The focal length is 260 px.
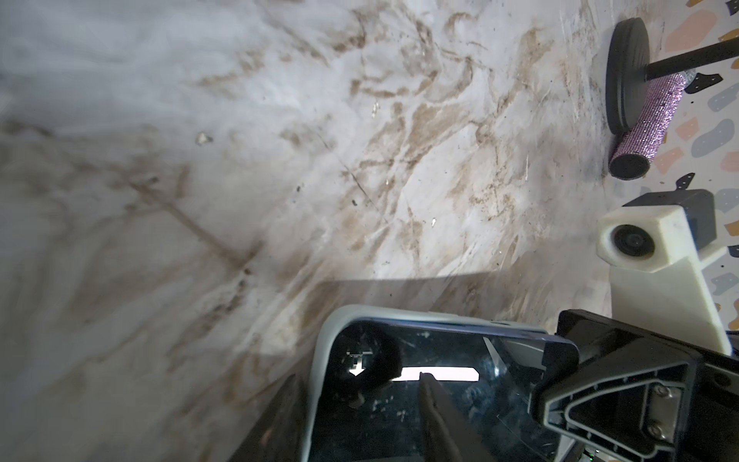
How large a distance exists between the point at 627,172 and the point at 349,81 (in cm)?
39.4

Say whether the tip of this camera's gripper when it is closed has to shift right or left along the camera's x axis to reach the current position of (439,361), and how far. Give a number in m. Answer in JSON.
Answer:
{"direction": "right", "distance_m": 0.033}

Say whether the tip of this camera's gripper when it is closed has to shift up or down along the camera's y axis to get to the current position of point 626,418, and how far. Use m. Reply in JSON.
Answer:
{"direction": "down", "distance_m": 0.040}

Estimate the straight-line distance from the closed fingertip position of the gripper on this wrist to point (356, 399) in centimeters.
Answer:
0.6

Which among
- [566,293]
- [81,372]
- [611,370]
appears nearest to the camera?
[81,372]

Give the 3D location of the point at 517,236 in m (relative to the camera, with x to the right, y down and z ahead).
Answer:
(0.115, -0.004, 0.194)

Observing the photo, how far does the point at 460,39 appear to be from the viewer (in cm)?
13.3

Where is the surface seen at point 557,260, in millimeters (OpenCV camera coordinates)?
(186, 15, 250)

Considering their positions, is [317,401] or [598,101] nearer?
[317,401]

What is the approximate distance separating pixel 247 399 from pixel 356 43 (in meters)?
0.125

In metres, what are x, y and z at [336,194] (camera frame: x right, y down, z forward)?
(-0.010, -0.017, 0.099)

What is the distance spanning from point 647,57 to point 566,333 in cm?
33.7

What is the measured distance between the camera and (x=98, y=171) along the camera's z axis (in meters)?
0.061

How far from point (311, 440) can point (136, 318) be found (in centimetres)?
6.7

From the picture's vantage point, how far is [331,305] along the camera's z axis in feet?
0.338

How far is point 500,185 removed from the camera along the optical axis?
17.2 cm

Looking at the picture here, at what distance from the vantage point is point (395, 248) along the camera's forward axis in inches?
4.75

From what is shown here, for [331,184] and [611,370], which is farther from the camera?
[611,370]

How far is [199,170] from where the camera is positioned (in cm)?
7.3

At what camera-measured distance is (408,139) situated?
0.390 ft

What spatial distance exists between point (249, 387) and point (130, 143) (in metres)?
0.074

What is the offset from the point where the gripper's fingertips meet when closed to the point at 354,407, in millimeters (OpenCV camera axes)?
(-3, 7, 3)

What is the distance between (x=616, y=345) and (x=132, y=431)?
9.57 inches

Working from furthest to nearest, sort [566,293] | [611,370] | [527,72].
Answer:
[566,293], [527,72], [611,370]

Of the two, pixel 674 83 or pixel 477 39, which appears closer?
pixel 477 39

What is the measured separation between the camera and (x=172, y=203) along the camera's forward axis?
2.74 inches

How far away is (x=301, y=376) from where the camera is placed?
9.8 cm
